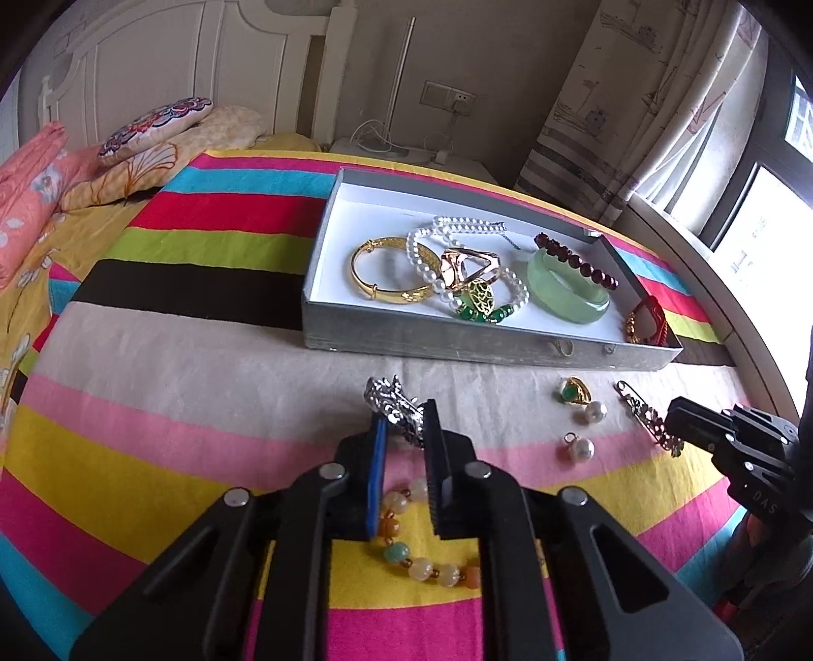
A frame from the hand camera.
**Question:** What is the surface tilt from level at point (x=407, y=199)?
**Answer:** About 69°

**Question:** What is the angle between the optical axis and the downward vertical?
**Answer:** About 43°

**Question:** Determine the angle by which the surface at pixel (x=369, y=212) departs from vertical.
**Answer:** About 86°

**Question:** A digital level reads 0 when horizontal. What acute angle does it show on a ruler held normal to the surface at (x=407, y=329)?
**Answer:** About 0°

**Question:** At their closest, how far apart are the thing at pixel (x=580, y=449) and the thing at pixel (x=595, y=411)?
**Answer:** About 1.5 centimetres

